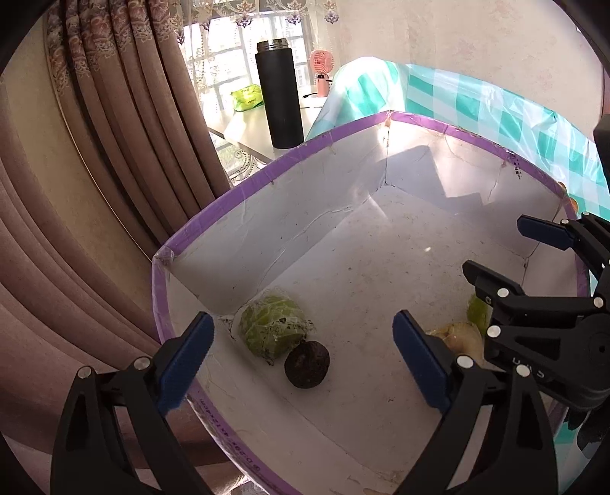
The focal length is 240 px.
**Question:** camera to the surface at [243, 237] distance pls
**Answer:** 19.5 cm or so.

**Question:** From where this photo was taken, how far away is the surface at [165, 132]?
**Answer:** 48.0 cm or so.

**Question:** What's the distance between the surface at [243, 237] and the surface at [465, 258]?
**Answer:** Straight line: 24.2 cm.

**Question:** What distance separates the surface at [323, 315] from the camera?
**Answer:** Somewhere near 21.7 cm.

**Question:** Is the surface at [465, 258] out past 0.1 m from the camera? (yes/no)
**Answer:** yes

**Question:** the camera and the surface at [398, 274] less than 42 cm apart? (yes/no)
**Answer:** yes

